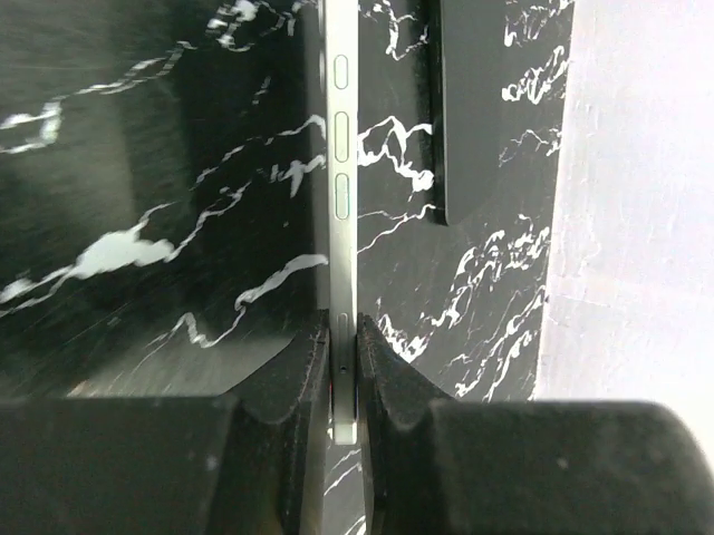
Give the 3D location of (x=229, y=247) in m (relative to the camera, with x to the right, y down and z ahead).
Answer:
(-0.042, -0.008, 0.154)

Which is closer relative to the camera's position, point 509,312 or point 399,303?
point 399,303

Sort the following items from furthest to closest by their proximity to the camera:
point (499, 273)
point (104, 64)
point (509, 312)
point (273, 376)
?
point (509, 312) → point (499, 273) → point (104, 64) → point (273, 376)

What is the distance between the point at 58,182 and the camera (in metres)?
0.110

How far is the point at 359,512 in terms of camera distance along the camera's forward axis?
0.271 metres

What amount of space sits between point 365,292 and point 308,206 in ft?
0.206

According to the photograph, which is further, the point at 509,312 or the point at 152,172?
the point at 509,312

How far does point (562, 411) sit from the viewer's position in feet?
0.110

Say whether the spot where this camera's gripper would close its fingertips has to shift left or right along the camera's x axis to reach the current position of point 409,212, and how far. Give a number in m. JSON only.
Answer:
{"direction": "right", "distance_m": 0.035}

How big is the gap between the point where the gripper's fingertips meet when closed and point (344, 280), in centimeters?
4.3

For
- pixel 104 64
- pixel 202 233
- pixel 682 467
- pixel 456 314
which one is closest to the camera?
pixel 682 467

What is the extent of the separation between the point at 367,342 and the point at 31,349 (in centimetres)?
8.8

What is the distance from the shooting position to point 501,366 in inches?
16.94

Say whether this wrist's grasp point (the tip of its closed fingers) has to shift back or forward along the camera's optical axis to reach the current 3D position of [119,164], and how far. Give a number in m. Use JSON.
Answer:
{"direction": "back", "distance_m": 0.028}

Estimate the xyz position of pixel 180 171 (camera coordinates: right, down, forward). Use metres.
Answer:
(-0.052, -0.031, 0.134)

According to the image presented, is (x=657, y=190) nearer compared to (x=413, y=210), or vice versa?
(x=413, y=210)

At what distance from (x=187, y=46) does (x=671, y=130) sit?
399mm

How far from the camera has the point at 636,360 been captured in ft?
1.536

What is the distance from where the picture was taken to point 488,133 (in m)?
0.285

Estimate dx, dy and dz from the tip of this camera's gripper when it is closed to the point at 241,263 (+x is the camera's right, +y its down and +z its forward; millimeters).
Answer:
(-37, -21, 10)

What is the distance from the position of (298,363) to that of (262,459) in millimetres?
48

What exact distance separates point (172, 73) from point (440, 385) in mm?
271

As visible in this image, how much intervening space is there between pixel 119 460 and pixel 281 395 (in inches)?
1.94

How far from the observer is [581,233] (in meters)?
0.445

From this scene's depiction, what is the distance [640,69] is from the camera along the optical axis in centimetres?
35.7

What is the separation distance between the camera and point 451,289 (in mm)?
300

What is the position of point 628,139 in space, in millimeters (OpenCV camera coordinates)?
(249, -117, 384)
